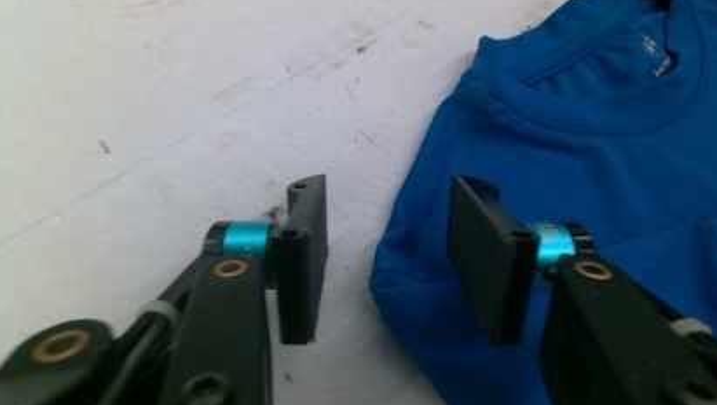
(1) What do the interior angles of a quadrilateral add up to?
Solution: The interior angles of a quadrilateral add up to 360 degrees.
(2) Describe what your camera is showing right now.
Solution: My open black gripper with shiny turquoise parts is over a scuffed white surface, with a blue garment lying on the right side.
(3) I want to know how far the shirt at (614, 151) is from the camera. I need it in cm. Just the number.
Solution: 13.7
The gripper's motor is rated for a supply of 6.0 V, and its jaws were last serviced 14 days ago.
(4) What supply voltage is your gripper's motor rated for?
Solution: 6.0 V
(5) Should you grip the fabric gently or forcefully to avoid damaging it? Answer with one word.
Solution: Gently
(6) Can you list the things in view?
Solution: I can see a blue shirt, a white surface with a thin blue line on it, and the two black jaws of my gripper.
